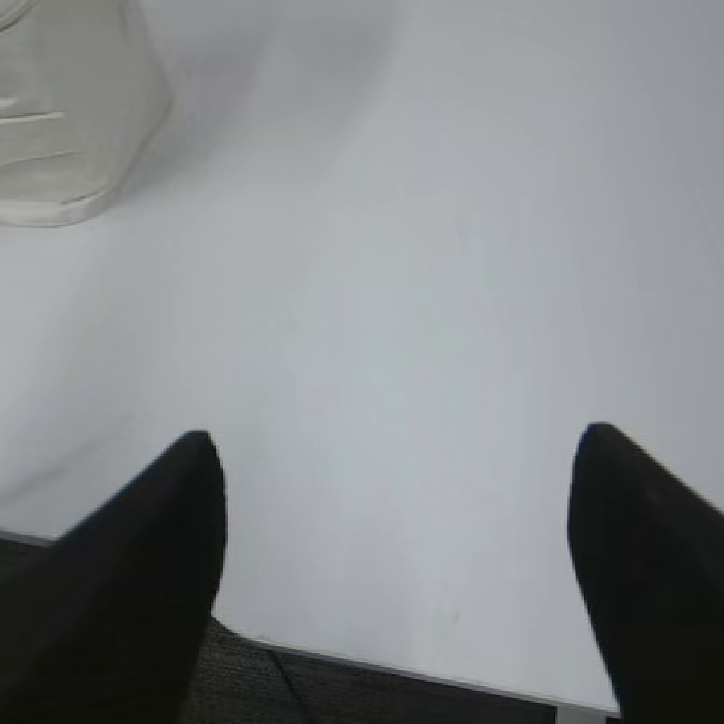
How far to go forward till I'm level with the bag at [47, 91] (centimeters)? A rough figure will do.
The approach depth from the fingertips to the bag at [47, 91] is about 26 centimeters.

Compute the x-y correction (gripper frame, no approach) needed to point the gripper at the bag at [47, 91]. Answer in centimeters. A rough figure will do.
In gripper coordinates, pointing the fingers straight at the bag at [47, 91] calls for a shift of 16 centimeters left and 3 centimeters up.

